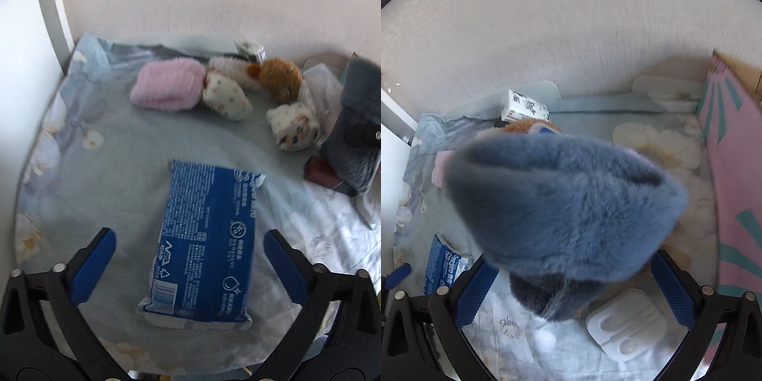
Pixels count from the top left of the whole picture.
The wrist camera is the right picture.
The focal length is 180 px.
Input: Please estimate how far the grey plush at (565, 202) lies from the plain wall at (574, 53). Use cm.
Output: roughly 19.1 cm
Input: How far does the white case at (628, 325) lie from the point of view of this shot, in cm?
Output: roughly 10.7 cm
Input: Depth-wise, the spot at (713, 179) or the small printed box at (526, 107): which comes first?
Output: the spot at (713, 179)
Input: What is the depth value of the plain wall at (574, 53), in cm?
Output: roughly 16.0 cm
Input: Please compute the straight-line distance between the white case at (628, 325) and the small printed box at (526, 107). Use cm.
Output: roughly 23.6 cm
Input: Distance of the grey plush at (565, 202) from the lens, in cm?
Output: roughly 5.8 cm
